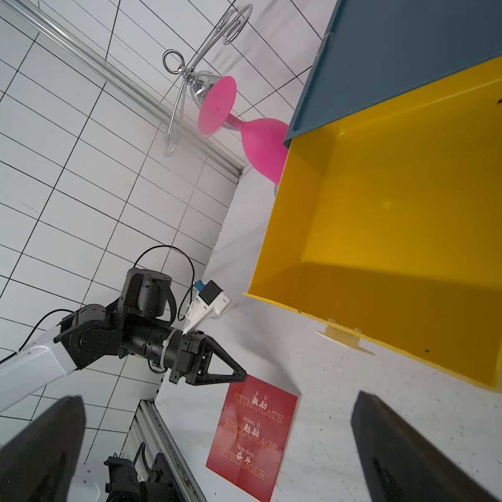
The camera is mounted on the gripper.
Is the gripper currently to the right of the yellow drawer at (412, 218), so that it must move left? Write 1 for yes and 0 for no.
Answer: 0
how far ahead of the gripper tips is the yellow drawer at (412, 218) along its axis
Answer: 0.149 m
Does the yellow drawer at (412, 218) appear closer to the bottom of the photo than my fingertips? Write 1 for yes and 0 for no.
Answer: 0
